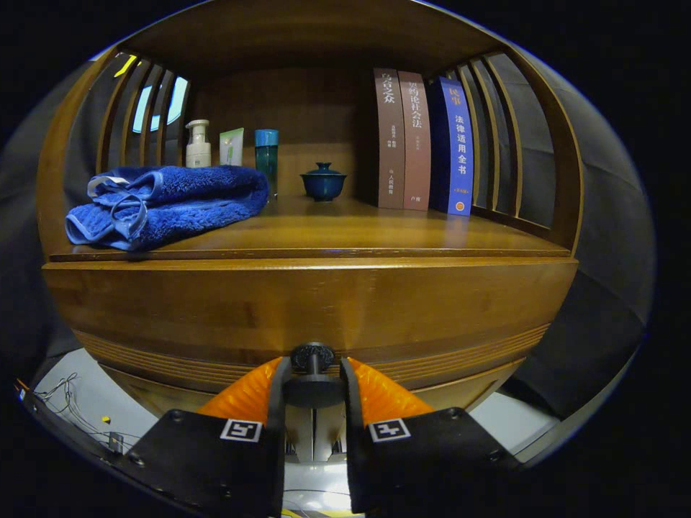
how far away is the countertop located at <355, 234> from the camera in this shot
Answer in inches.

6.2

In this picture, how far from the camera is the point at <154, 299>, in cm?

10.1

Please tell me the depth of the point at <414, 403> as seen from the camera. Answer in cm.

8.0

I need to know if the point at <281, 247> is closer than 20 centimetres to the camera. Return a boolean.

True

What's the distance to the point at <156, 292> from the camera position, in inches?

3.9

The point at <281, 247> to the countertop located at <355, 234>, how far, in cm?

5.5

